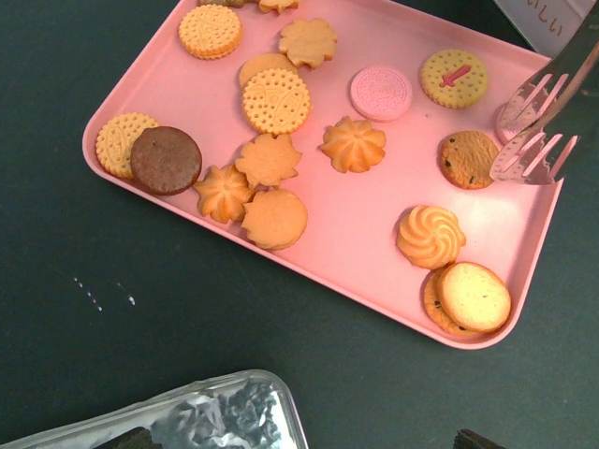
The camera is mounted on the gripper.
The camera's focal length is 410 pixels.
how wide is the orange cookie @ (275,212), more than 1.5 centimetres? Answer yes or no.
yes
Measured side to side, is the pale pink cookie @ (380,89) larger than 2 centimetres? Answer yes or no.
yes
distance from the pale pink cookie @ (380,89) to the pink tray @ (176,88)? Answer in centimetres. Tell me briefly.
Around 15.0 centimetres, point to point.
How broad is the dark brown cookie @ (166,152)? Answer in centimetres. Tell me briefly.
Somewhere near 4.3 centimetres.
